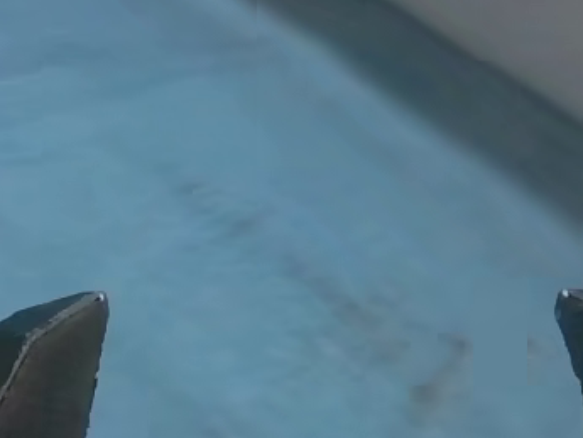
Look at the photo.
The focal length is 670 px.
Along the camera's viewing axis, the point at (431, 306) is 27 cm out.
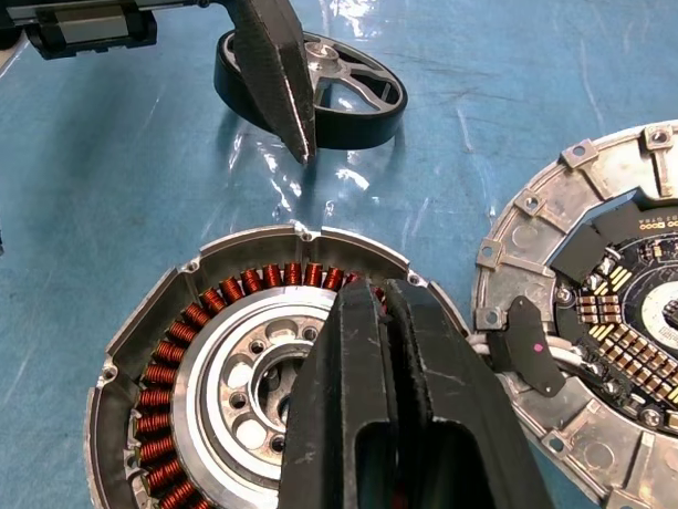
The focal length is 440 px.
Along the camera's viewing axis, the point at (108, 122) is 20 cm out.
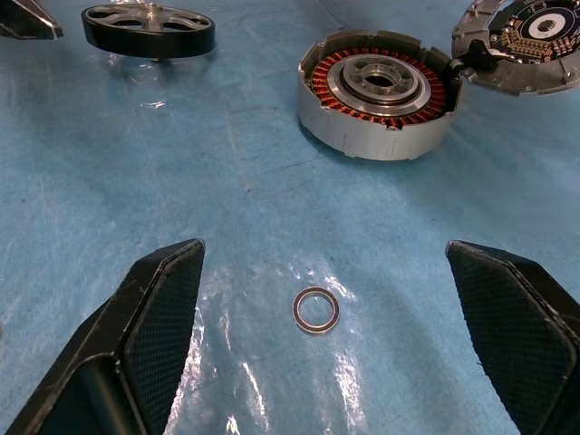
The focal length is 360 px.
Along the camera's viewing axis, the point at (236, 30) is 28 cm out.
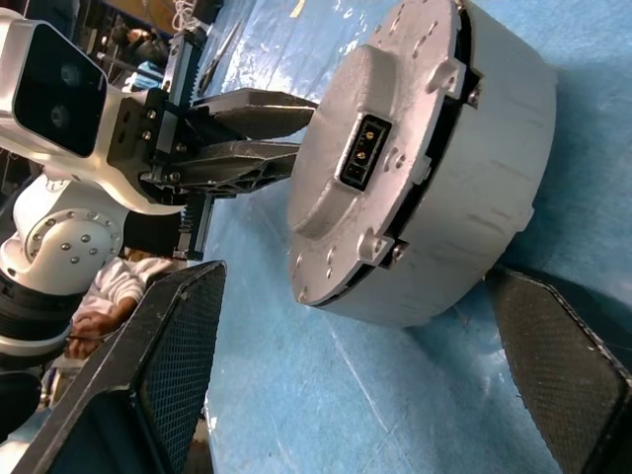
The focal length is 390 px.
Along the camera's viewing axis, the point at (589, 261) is 8 cm out.
